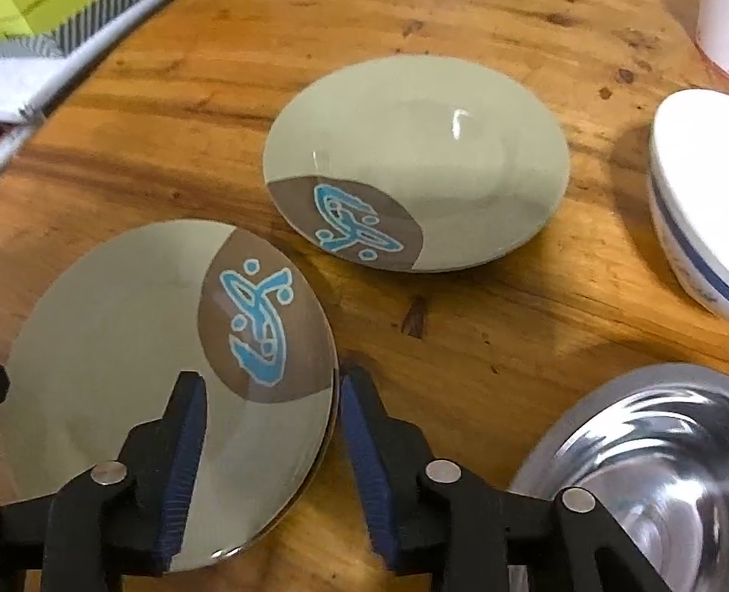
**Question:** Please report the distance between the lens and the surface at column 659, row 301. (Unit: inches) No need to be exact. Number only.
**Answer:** 7

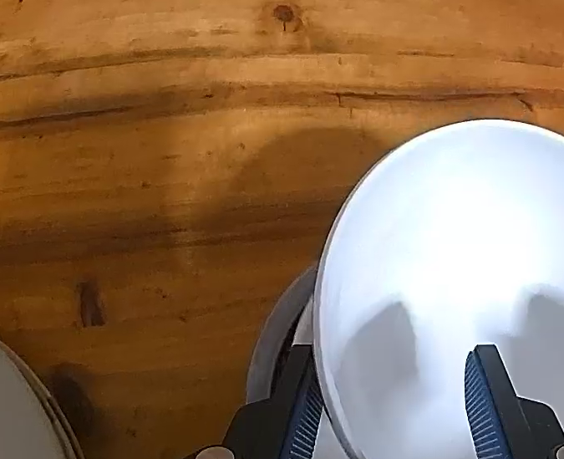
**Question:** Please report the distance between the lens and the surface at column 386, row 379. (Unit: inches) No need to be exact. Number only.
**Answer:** 6

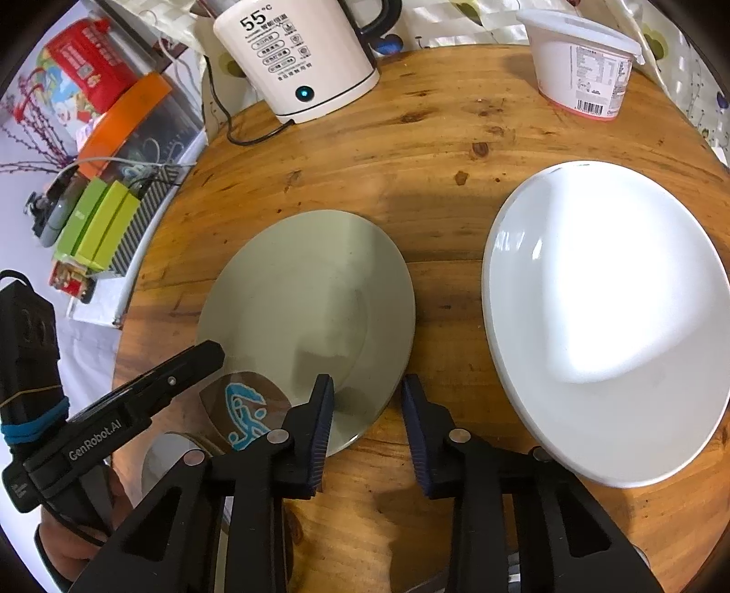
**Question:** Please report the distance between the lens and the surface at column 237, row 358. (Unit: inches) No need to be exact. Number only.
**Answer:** 6

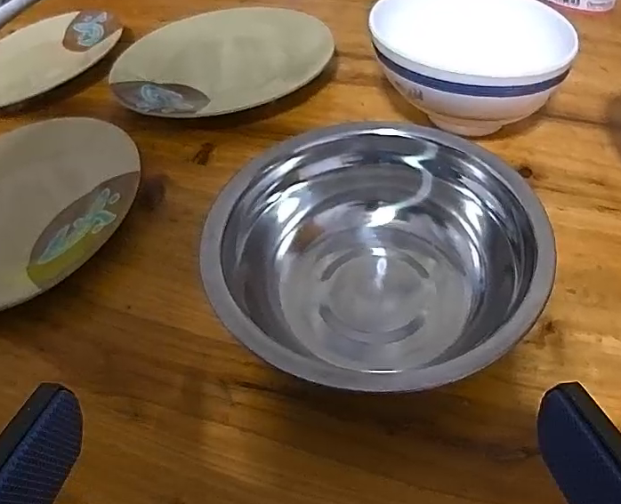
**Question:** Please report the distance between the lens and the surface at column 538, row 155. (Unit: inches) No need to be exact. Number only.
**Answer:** 11

